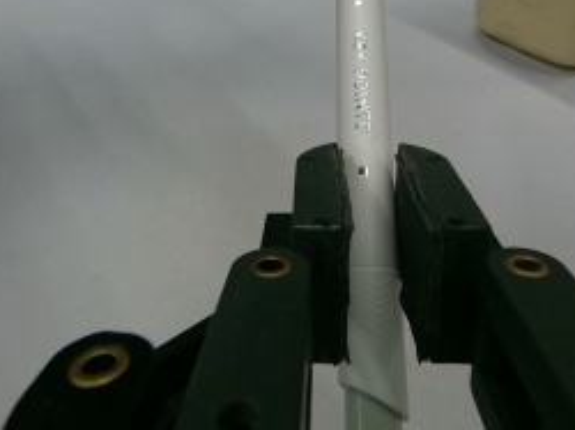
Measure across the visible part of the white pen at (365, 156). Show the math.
Actual size ≈ 1.0 cm
Opposite edges: (342, 158), (395, 155)
Apparent size = √((395 − 342)² + (158 − 155)²) = 53 px
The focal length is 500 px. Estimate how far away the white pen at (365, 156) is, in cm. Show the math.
Distance = focal length × actual size ÷ apparent size = 500 × 1.0 ÷ 53 = 9.4 cm
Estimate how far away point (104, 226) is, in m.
0.218
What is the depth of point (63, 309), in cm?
18.9
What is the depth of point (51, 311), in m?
0.189
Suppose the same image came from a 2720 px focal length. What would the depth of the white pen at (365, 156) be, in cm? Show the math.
Distance = focal length × actual size ÷ apparent size = 2720 × 1.0 ÷ 53 = 51.3 cm
